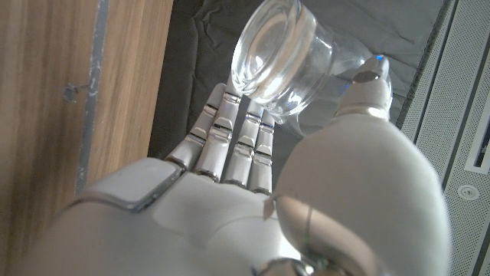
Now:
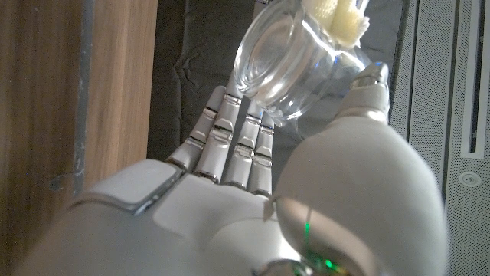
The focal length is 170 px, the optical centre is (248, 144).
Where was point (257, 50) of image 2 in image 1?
moved
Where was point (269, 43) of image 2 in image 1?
moved
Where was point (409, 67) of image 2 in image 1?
[433, 70]
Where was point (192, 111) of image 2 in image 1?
[206, 70]
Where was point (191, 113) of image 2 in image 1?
[205, 72]
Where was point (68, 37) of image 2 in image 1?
out of view
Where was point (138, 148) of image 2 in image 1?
[147, 96]
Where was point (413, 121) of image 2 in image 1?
[424, 128]
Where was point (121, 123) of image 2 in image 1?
[135, 61]
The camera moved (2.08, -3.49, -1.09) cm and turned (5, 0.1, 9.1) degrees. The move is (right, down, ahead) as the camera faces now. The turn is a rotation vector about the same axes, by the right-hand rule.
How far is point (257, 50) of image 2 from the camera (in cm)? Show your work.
Match in image 1: it moved, so can't triangulate
Estimated depth ≈ 10.6 cm
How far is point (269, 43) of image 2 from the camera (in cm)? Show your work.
Match in image 1: it moved, so can't triangulate
Estimated depth ≈ 10.2 cm
